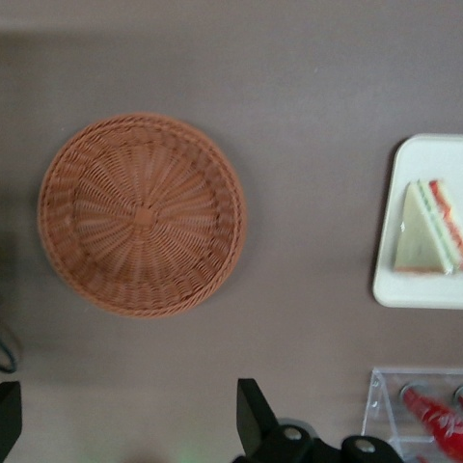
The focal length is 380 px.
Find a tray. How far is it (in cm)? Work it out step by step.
Location: (441, 289)
Edge pixels: (431, 134), (431, 308)
Apparent size = 308 - 134 = 174 px
Actual size: about 27.4 cm
Distance from the camera = focal length * actual size / apparent size = 380 * 27.4 / 174 = 59.8 cm
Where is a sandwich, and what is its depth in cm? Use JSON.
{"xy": [432, 231], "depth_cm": 51.1}
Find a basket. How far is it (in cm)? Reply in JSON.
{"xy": [141, 214], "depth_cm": 56.7}
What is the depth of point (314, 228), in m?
0.579
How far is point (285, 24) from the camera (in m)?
0.510
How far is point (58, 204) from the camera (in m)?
0.541
